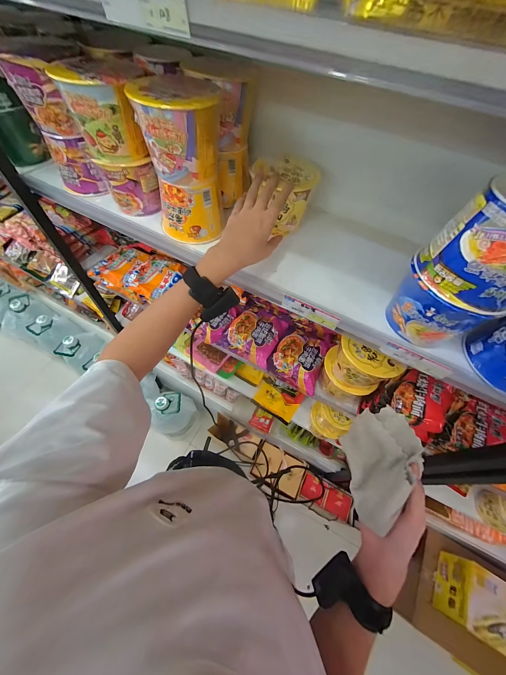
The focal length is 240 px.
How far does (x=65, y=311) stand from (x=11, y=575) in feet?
5.682

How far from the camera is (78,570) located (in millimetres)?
160

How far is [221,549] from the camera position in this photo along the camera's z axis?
257 mm

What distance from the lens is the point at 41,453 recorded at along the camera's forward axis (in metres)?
0.212

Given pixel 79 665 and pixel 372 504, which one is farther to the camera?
pixel 372 504

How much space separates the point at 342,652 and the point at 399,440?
282mm

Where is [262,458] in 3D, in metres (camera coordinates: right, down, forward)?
(0.048, 0.598, 1.204)

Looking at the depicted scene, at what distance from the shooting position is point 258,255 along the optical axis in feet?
1.284

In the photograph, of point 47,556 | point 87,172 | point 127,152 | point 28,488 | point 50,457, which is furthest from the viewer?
point 87,172

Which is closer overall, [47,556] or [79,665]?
[79,665]

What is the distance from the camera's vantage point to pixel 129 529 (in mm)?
205

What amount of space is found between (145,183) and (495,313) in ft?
1.970

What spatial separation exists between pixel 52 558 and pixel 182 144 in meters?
0.465

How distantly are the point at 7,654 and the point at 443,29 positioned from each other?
0.447 metres

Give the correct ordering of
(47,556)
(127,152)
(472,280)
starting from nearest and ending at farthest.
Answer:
(47,556), (472,280), (127,152)

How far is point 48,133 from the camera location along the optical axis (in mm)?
465

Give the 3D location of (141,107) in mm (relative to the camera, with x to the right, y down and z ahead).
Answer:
(-149, -305, 324)

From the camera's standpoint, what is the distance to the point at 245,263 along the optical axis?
38.0cm

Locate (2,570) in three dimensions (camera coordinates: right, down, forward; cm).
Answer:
(-13.9, 12.9, 13.5)

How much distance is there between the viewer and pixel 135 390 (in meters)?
0.332

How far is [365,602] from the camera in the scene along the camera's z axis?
319mm

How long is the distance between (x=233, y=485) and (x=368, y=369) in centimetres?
33.5
